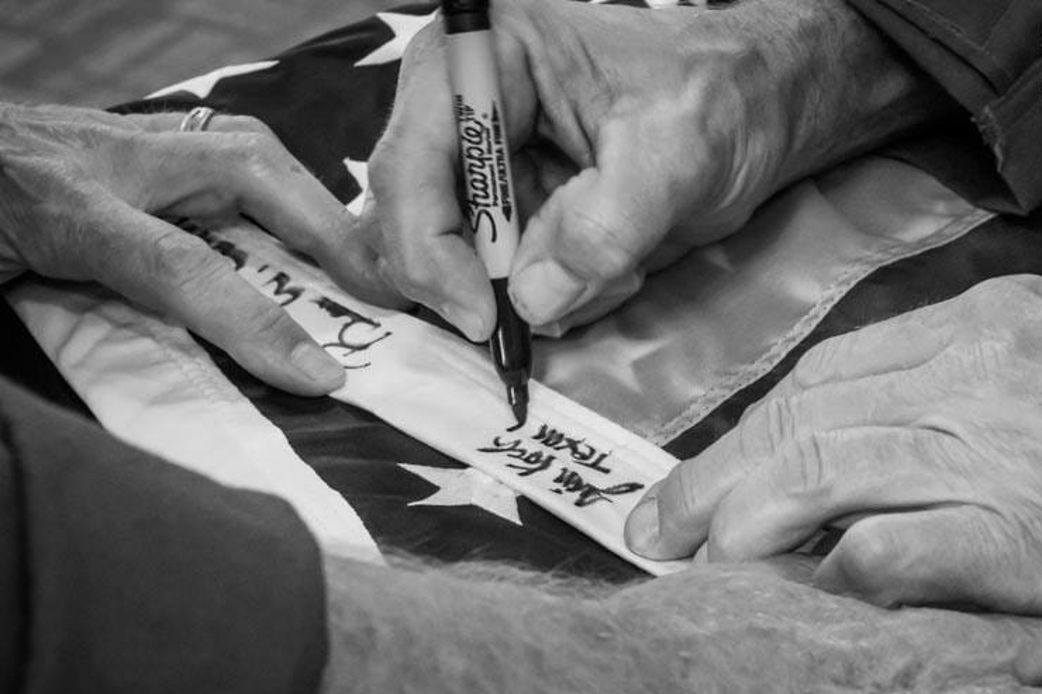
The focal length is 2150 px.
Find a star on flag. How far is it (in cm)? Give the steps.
Pixel: (213, 79)
Edges: (147, 96), (276, 61)
Apparent size = sqrt((276 - 147)**2 + (96 - 61)**2) = 134 px
Real size ~ 5.5 cm
Depth = focal length * real size / apparent size = 2150 * 5.5 / 134 = 88.2 cm
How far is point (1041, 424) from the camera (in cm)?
61.9
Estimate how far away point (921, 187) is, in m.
0.789
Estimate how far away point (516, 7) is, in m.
0.732
